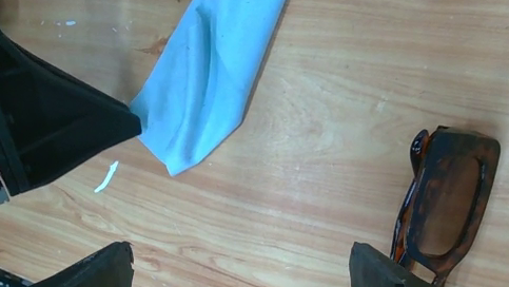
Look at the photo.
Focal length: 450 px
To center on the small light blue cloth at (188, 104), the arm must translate left.
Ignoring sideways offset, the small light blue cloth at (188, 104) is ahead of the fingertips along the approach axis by 138 millimetres.
